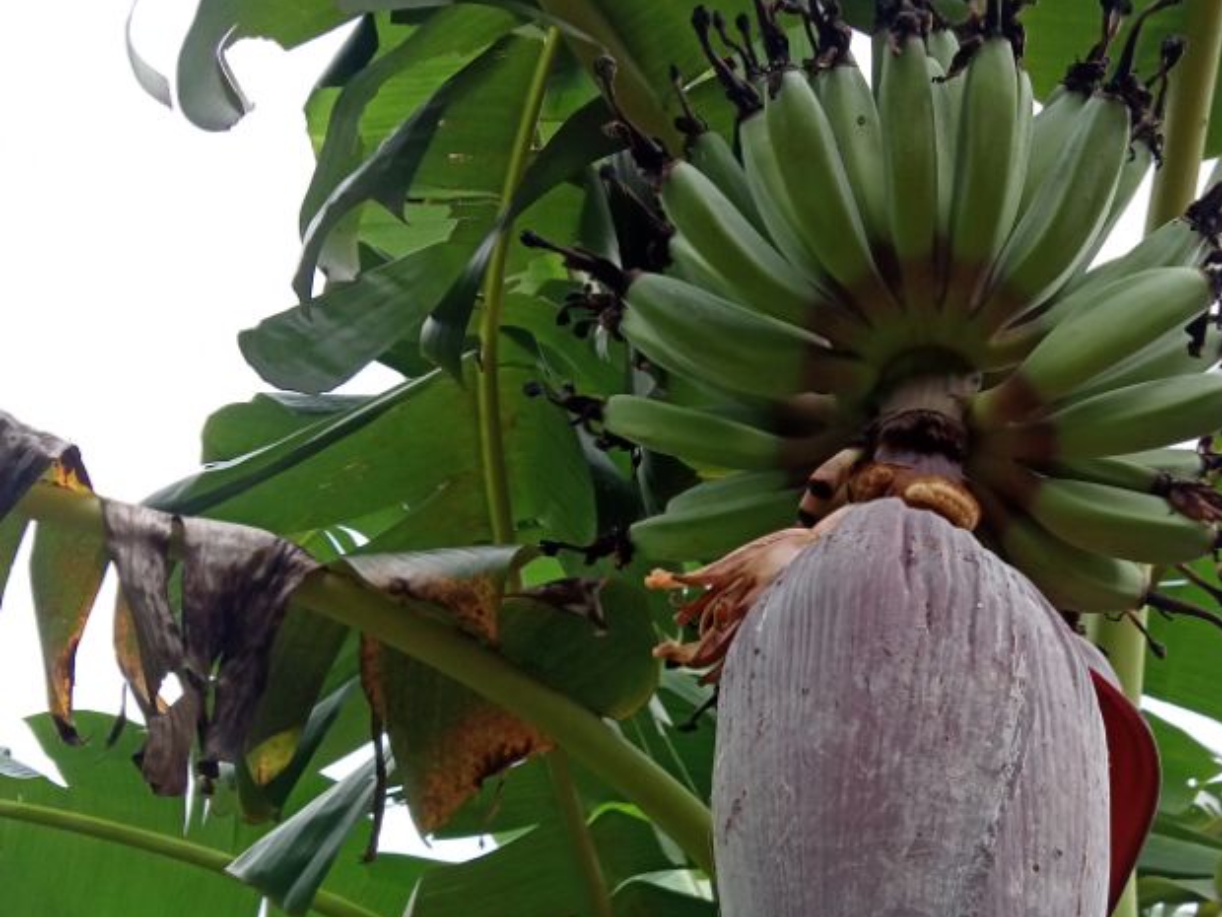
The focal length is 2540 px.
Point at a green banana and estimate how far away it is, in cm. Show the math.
Position in the image: (988, 162)
Edge pixels: (966, 296), (1004, 38)
Size in pixels = √((1004 - 966)² + (296 - 38)²) = 261 px
True size ≈ 10.4 cm
Depth = focal length · true size / size in pixels = 2540 · 10.4 / 261 = 101.2 cm
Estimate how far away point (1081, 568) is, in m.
1.054
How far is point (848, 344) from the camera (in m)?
1.047
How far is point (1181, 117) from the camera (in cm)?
122.3
